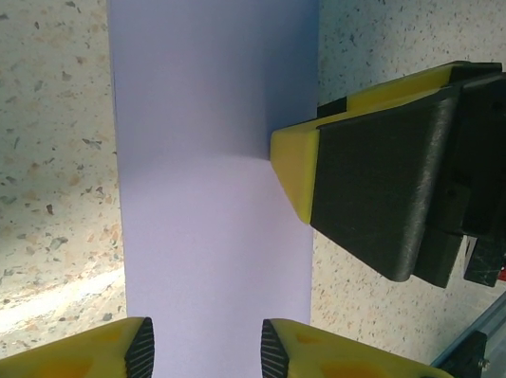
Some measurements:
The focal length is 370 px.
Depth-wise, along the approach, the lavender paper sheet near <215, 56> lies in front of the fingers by 9.0 cm.
